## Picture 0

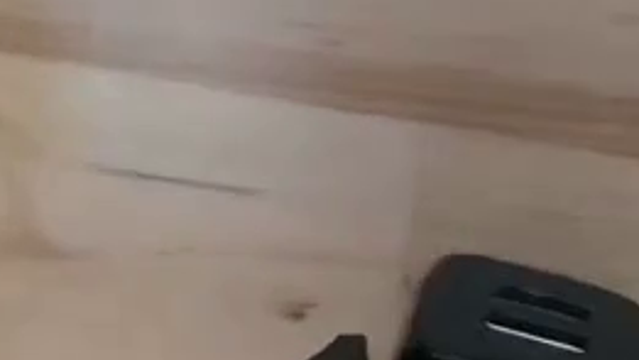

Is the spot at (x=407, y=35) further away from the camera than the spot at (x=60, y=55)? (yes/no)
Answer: No.
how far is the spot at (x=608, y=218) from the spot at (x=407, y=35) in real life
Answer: roughly 4.0 cm
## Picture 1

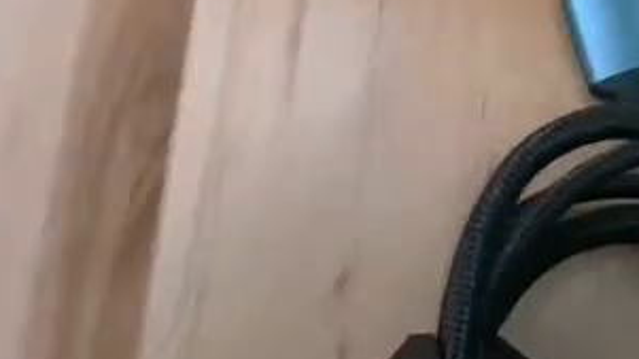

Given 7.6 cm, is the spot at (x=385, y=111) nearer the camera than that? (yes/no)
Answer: No.
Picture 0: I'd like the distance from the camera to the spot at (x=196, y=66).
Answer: Looks like 13.1 cm.
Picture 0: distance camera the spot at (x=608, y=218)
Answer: 11.3 cm from the camera.
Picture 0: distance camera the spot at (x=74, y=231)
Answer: Roughly 14.8 cm.
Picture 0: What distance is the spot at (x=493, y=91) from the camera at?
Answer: It's about 11.5 cm away.
